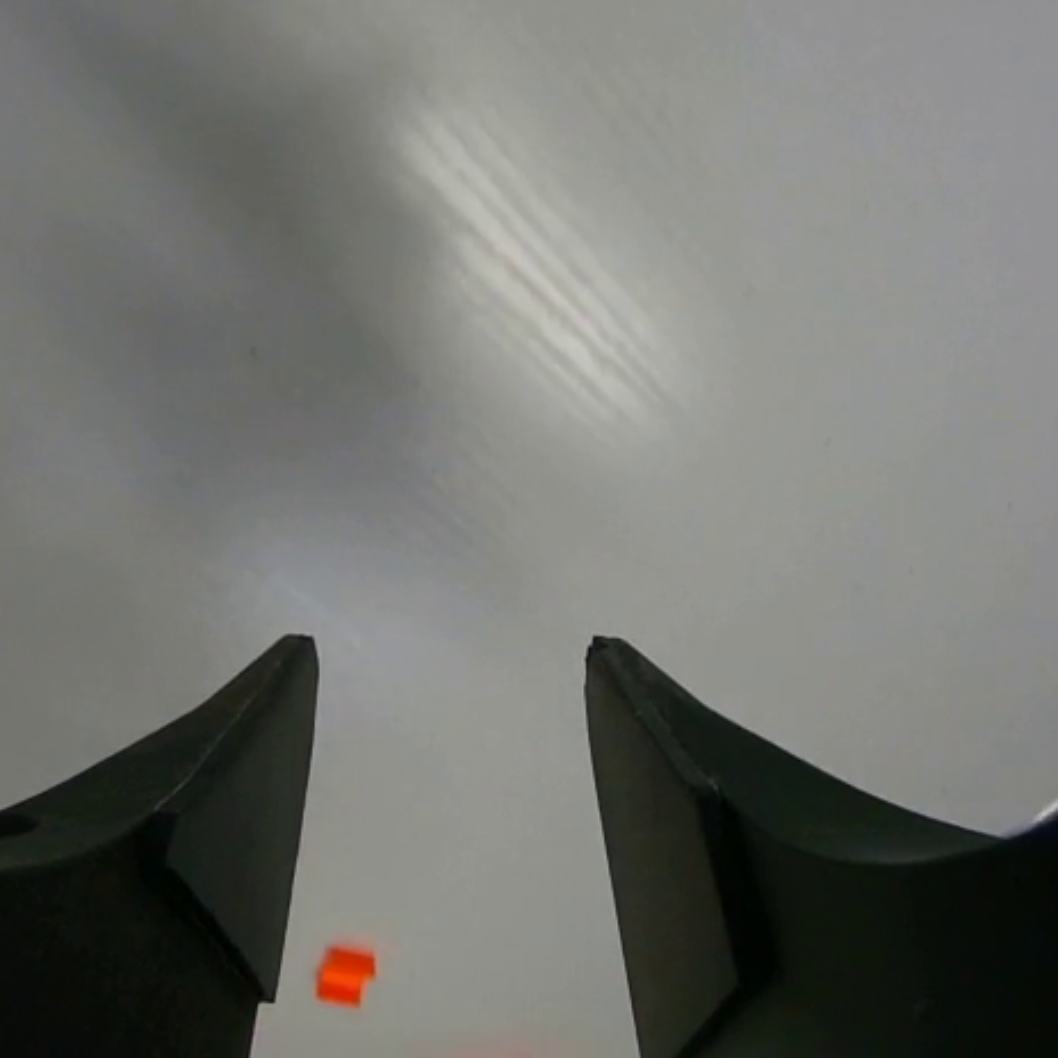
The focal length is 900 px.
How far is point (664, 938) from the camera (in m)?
0.092
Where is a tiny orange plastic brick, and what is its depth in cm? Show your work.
Position in the image: (345, 972)
Edge pixels: (342, 1004), (350, 948)
Apparent span = √((350 - 342)² + (1004 - 948)²) = 57 px
True span ≈ 1.9 cm
Depth = focal length · true span / apparent span = 900 · 1.9 / 57 = 30.0 cm
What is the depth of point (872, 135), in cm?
22.1
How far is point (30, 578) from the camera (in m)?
0.237
